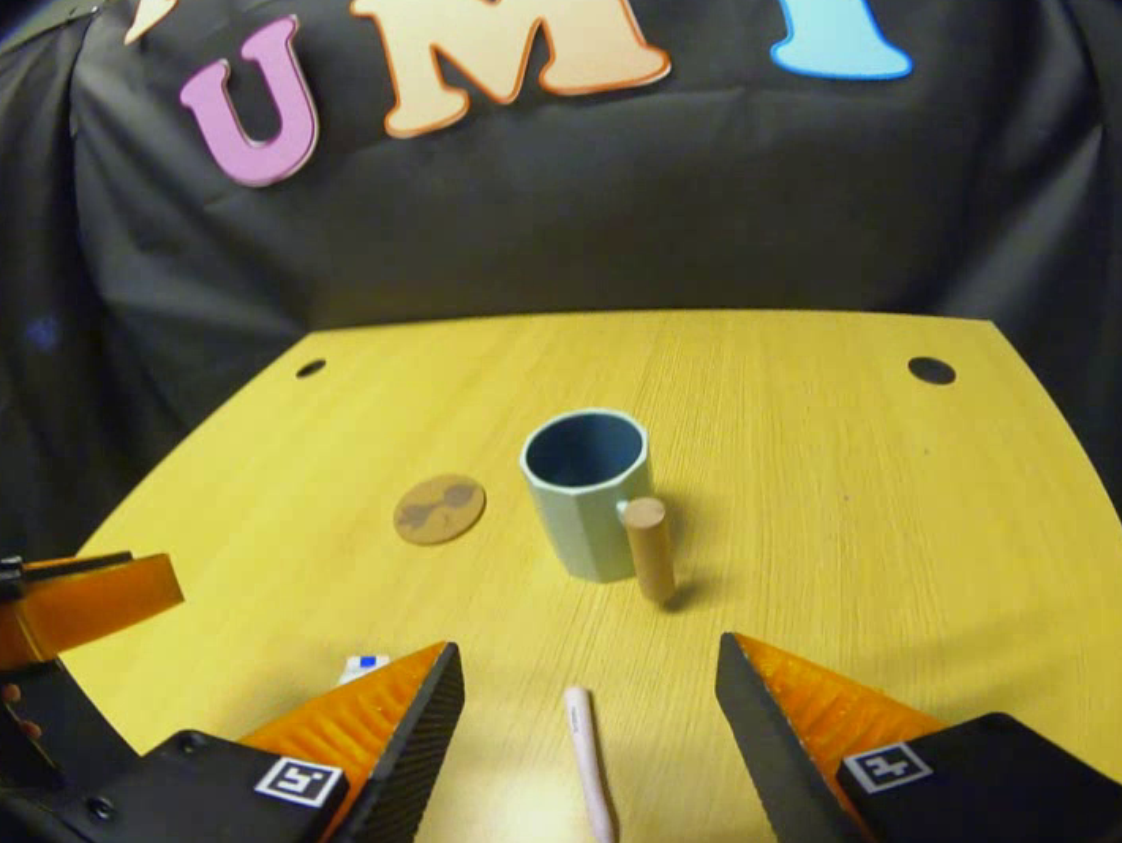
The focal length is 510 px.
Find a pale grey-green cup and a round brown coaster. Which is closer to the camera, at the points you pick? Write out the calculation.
Pale grey-green cup: pixel (585, 491), depth ≈ 25.6 cm
Round brown coaster: pixel (440, 508), depth ≈ 39.6 cm
Comparison: 25.6 < 39.6
Closer to the camera: pale grey-green cup
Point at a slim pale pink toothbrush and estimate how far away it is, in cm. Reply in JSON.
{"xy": [598, 799], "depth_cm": 18.9}
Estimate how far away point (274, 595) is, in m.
0.34
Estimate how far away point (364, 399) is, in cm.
57.7
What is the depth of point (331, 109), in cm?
47.7
